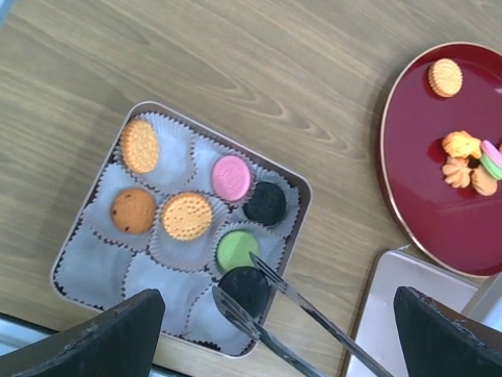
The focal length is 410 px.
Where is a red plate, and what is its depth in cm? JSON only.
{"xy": [478, 235], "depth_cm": 53.1}
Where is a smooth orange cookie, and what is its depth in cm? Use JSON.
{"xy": [187, 216], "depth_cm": 38.2}
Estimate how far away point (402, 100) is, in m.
0.502
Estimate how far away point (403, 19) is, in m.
0.514
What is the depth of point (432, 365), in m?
0.113
